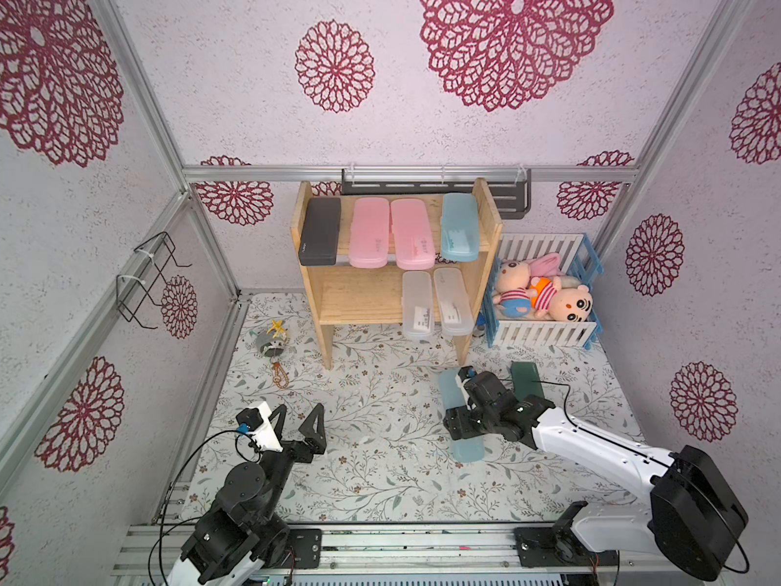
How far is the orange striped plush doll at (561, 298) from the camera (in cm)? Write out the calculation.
Actual span ≈ 13.6 cm
Edge pixels: (561, 276), (561, 321)
Span in pixels = 321 - 276 = 45 px
Focal length ≈ 360 px
Depth = focal length · actual span / span in pixels = 360 · 13.6 / 45 = 108.8 cm
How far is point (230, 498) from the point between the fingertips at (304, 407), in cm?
22.8
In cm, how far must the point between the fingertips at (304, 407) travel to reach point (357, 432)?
24.7
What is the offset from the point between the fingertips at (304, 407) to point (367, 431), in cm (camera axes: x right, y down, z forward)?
11.1, 10.9, 20.6
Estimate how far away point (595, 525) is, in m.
0.596
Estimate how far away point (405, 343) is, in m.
1.103
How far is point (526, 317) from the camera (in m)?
1.083
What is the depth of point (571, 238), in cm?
110.6
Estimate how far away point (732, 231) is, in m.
0.722
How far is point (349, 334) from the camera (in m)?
1.124
